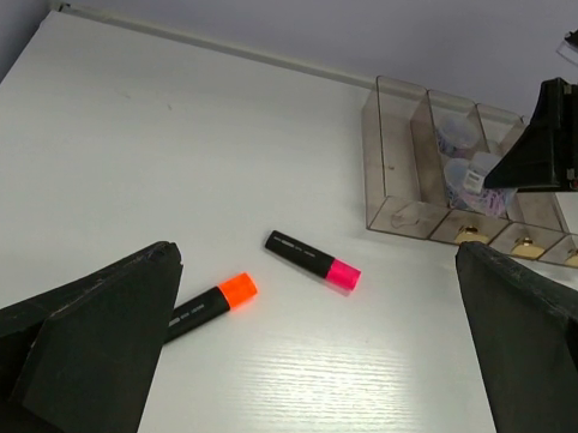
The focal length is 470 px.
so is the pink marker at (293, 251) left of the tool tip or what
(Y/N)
Y
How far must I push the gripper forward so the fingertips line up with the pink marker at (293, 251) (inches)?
7.3 inches
